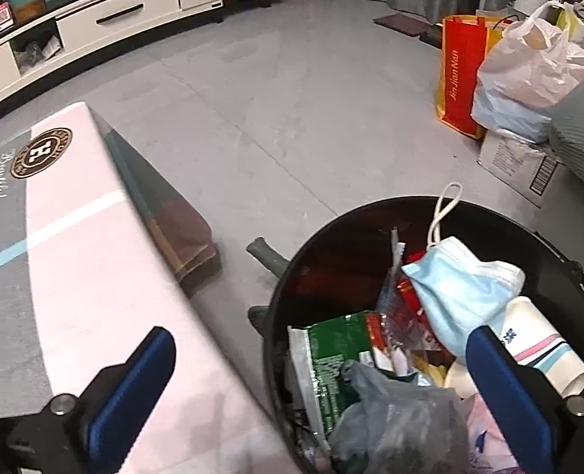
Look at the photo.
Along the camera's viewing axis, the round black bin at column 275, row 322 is 183 mm out.
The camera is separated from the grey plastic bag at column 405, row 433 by 122 mm.
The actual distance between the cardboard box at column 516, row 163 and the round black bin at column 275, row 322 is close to 857 mm.
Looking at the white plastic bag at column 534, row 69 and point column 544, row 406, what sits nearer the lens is point column 544, row 406.
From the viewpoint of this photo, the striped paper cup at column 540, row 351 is 185 mm away.
